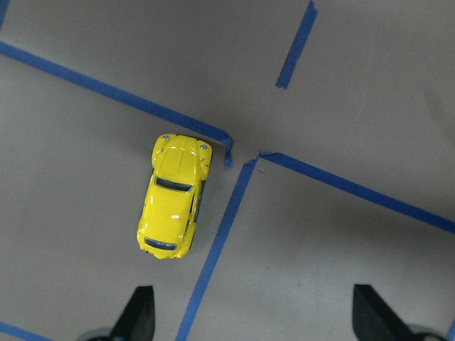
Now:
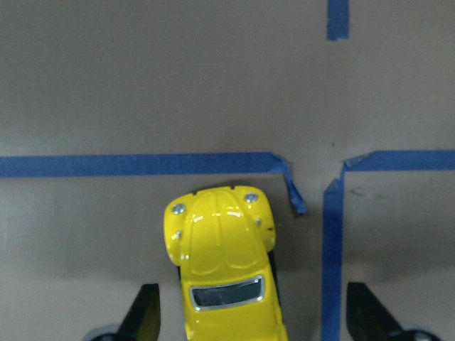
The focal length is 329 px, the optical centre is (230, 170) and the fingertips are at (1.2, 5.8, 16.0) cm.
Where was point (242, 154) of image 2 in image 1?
[210, 126]
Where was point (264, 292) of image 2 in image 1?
[190, 191]
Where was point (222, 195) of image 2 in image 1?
[190, 141]
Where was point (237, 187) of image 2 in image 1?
[199, 140]
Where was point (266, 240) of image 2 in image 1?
[203, 171]
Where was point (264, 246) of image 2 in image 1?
[200, 172]
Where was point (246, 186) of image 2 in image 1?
[204, 142]
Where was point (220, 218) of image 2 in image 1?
[183, 151]
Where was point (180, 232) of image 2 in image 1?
[162, 149]
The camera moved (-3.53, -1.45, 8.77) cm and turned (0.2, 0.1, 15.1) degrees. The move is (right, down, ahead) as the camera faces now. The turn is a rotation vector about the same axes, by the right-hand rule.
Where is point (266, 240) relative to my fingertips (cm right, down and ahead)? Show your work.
In image 1: (203, 171)
Lens distortion: small
Corrected for the turn = (203, 171) rotated by (-0.2, -0.1, -15.1) degrees = (204, 179)
Disparity in x = 204 − 266 = -62 px
Pixels from centre = 204 − 230 = -26 px
Depth = (focal length × move right − pixels from centre × move ahead) / disparity = (329 × (-3.53) − (-26) × 8.77) / (-62) = (-1161.37 − (-228.02)) / (-62) = -933.35 / (-62) = 15.1 cm
Right of the camera = (x − centre x) × depth / focal length = (266 − 230) × 15.1 / 329 = 1.7 cm
Down from the camera = (y − centre y) × depth / focal length = (240 − 170) × 15.1 / 329 = 3.2 cm
Offset = (right, down, depth) − fingertips = (1.7, 3.2, 15.1) − (1.2, 5.8, 16.0) = (0.5, -2.6, -0.9) cm
Is that point where the fingertips would close? no
